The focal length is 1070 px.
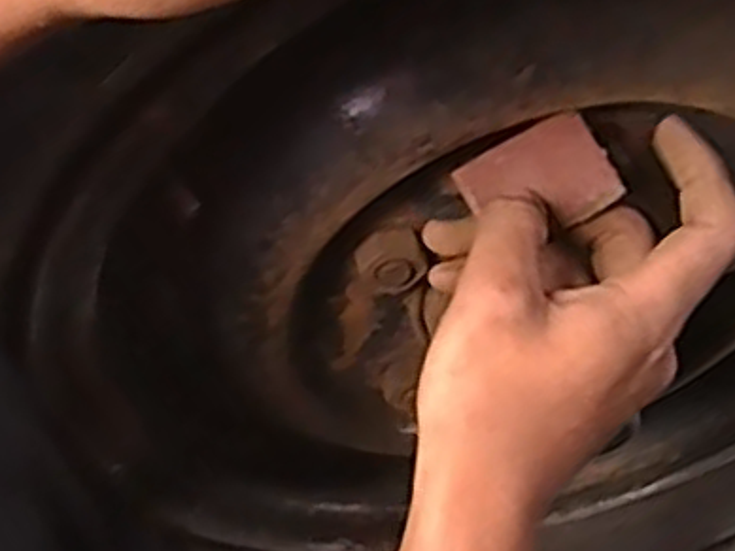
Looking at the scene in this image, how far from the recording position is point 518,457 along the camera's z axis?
33.9cm

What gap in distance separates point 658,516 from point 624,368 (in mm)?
358

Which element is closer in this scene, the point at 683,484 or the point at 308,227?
the point at 308,227

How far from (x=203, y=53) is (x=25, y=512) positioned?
0.539ft

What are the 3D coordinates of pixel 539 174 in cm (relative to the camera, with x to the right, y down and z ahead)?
(6.3, -3.7, 38.6)

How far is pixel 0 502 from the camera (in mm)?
345

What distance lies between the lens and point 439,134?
0.385 m

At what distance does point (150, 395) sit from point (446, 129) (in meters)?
0.213

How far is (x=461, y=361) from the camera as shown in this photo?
0.339 meters

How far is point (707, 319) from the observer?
53.5 cm

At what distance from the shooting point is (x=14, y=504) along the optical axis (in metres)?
0.352

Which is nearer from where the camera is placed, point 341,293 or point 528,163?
point 528,163

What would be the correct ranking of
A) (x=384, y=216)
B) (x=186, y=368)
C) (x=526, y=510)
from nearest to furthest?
(x=526, y=510), (x=384, y=216), (x=186, y=368)

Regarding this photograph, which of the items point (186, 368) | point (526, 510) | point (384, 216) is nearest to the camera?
point (526, 510)

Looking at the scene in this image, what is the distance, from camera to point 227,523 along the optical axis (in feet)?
1.891

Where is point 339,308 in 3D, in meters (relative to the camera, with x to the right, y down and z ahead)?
(-0.013, 0.015, 0.482)

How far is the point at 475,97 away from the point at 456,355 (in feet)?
0.323

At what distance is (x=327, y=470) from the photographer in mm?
600

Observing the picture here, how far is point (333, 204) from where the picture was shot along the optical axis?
40.3cm

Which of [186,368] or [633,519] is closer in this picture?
[186,368]

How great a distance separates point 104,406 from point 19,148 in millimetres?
171

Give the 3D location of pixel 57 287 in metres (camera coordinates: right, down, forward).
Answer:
(-0.113, 0.005, 0.392)

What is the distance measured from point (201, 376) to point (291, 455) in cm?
8.4
